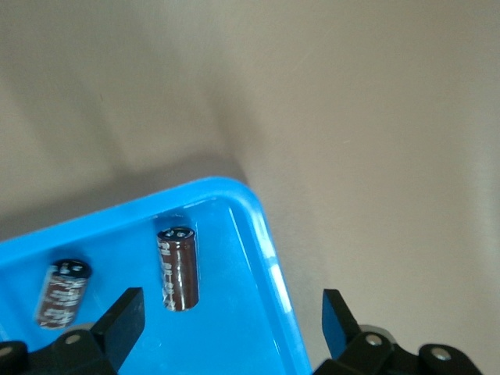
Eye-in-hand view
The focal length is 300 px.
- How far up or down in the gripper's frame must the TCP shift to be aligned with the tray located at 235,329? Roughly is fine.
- Down by 76 mm.
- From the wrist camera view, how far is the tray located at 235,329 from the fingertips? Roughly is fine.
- 134 mm.
